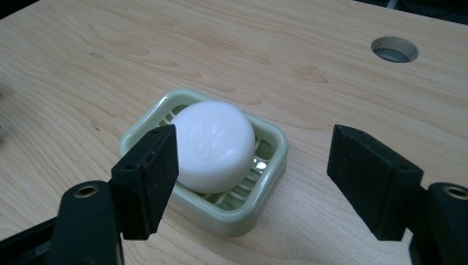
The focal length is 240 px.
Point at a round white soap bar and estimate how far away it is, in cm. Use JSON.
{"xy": [213, 126], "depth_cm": 16.8}
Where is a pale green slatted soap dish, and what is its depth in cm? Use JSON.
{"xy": [224, 212], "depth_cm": 15.3}
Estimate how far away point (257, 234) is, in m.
0.17
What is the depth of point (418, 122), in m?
0.22
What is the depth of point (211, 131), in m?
0.17
